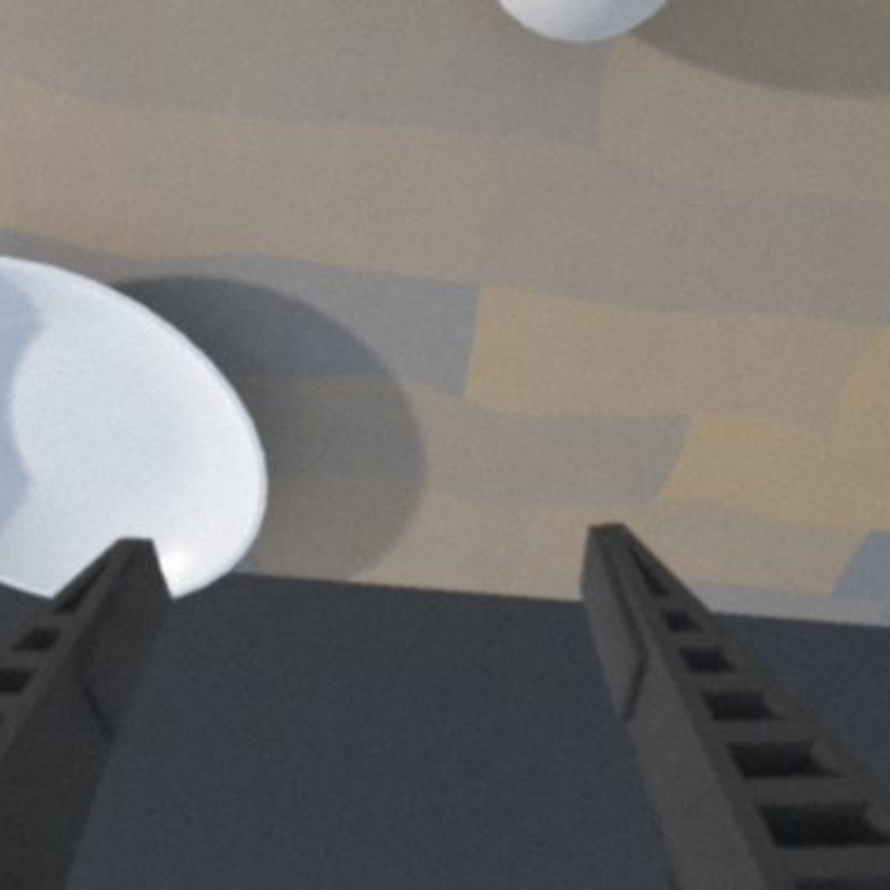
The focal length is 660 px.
The bowl at pixel <42, 422> within 10 cm of the fingers' ends?
No.
sideways offset the spot at <105, 216> vs gripper
Roughly is fine.
Left 10 cm.
How close are the fingertips to the spot at <691, 311>, distance-wise? Roughly is fine.
17 cm.
Along the viewing direction, how far away is the spot at <17, 3>? Roughly is fine.
19 cm.
After a 6 cm push forward along its pointing axis, is the end effector still shy of the spot at <105, 216>?
Yes.
